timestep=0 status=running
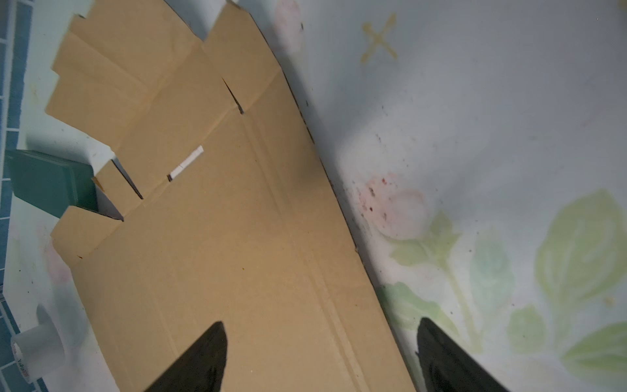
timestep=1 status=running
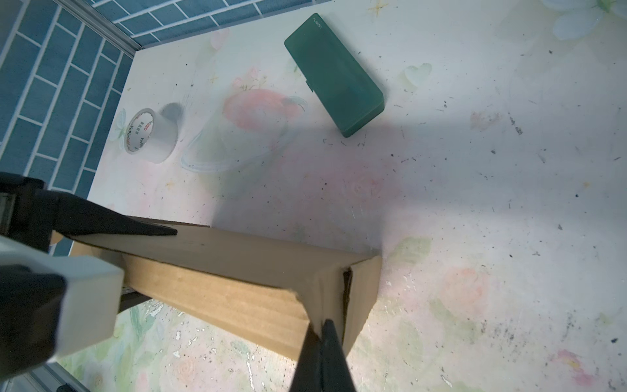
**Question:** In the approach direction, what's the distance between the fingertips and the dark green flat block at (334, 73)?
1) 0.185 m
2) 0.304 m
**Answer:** 2

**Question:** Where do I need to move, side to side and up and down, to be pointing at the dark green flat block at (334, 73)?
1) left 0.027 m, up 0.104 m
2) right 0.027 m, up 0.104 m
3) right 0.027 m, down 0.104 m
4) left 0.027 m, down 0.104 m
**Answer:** 2

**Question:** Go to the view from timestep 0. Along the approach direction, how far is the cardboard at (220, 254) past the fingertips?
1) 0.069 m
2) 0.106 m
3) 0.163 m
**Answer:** 2

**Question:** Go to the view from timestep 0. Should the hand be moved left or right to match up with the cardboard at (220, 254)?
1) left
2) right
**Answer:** 1

